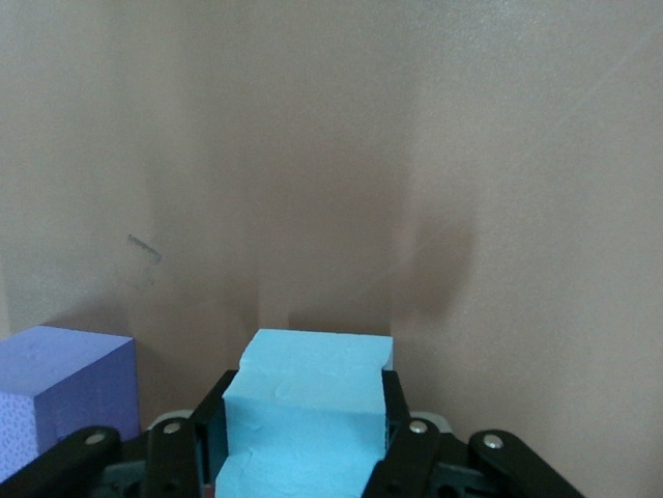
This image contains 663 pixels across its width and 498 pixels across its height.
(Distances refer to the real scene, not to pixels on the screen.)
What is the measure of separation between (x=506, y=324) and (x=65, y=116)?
227 millimetres

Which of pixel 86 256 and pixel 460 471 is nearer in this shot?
pixel 460 471

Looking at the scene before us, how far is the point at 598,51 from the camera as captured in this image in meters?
0.149

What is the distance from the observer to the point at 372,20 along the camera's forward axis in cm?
16.0

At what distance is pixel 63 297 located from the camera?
212 mm

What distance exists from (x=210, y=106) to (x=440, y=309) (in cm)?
13.7

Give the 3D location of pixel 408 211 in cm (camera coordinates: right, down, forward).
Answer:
(3.2, -1.8, 17.3)

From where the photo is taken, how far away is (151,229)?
0.195 metres

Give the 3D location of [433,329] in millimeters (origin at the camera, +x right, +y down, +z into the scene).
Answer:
(44, 34, 181)

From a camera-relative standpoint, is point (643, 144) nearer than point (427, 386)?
Yes

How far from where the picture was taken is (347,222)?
0.178 meters

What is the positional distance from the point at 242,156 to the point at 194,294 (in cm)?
7.2

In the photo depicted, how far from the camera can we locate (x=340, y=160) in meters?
0.173

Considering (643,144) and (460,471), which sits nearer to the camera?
(460,471)

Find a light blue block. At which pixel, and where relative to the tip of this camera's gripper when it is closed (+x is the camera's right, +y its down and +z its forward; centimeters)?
(312, 394), offset (0.3, -1.6, -3.3)

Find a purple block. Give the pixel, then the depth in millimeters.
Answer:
(63, 399), 168 millimeters

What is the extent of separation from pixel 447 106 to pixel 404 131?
19 millimetres

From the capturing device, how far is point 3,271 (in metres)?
0.215

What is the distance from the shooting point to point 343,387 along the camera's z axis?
0.136 m
